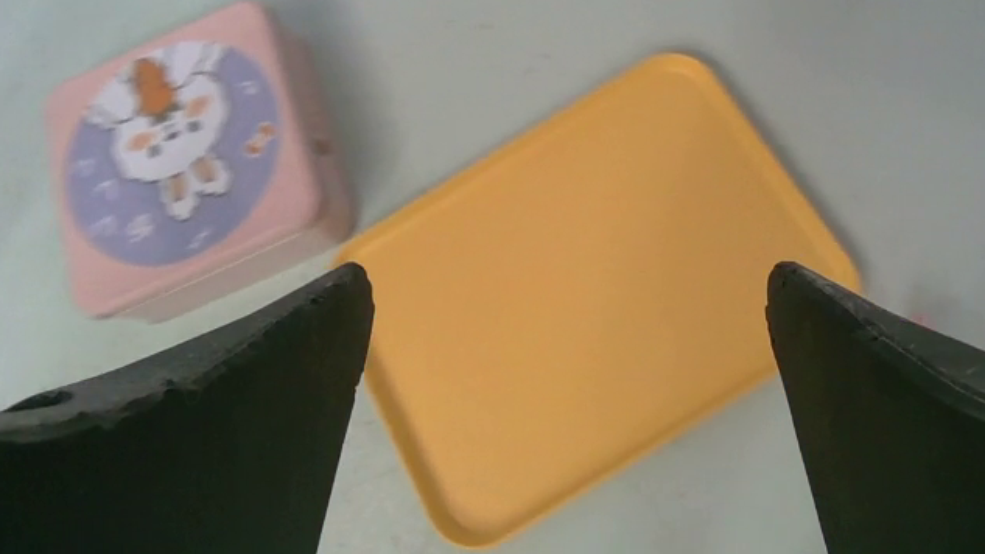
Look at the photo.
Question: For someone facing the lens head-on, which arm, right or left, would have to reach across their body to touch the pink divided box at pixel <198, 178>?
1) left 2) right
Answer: 1

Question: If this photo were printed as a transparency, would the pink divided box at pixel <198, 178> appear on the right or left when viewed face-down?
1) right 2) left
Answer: 1

